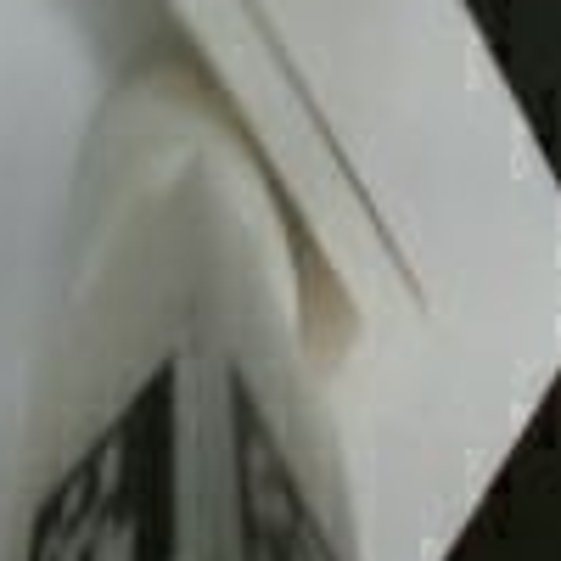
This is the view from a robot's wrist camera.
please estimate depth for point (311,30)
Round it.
about 13 cm
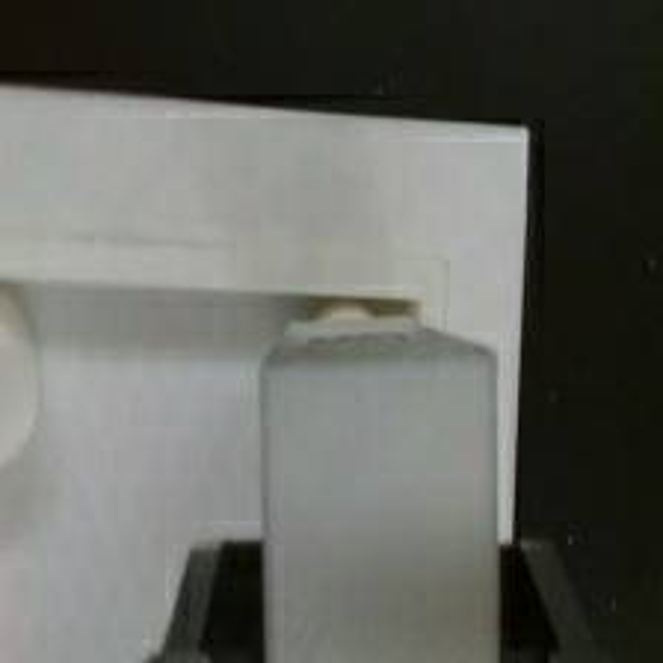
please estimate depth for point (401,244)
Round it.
about 13 cm
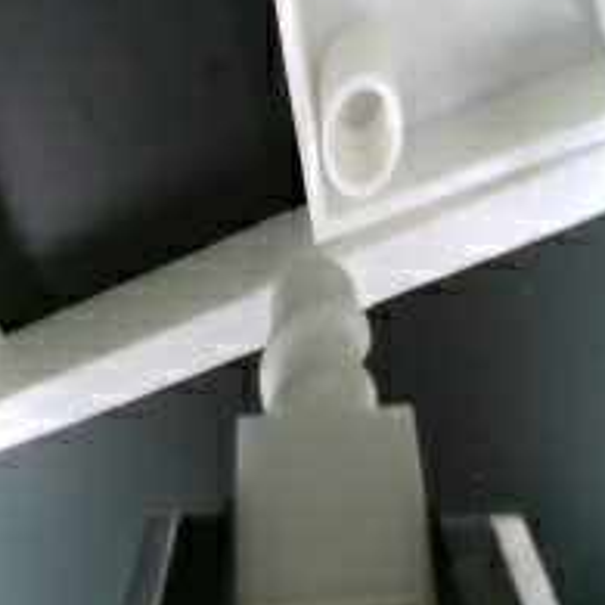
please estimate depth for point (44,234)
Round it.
about 25 cm
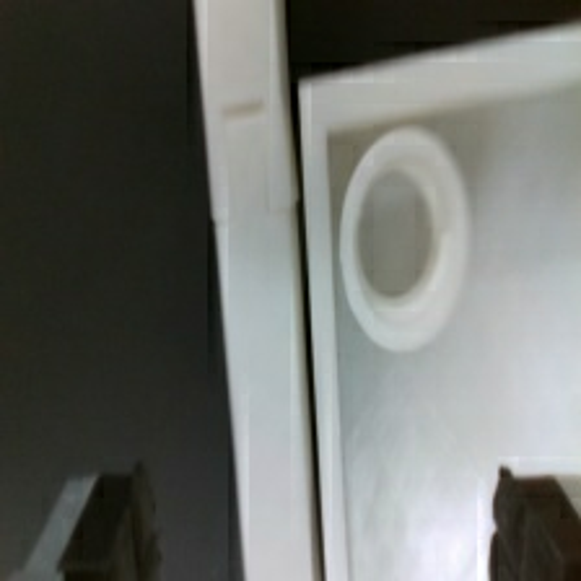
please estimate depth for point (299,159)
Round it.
about 11 cm
